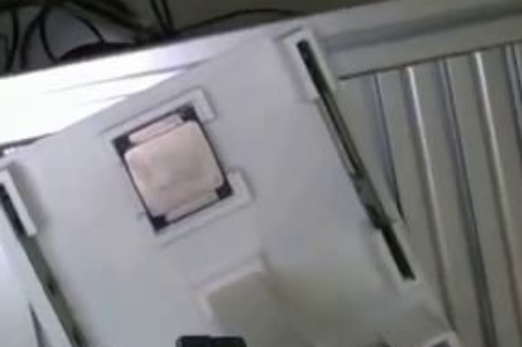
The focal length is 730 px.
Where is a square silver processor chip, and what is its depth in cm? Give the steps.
Position in the image: (174, 170)
Endpoints: (151, 121), (194, 211)
Size in the image = sqrt((194 - 151)^2 + (211 - 121)^2) = 100 px
Real size ≈ 5.1 cm
Distance = focal length * real size / size in the image = 730 * 5.1 / 100 = 37.2 cm
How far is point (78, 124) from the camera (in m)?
0.380
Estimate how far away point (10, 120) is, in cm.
38.6
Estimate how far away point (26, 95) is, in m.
0.386
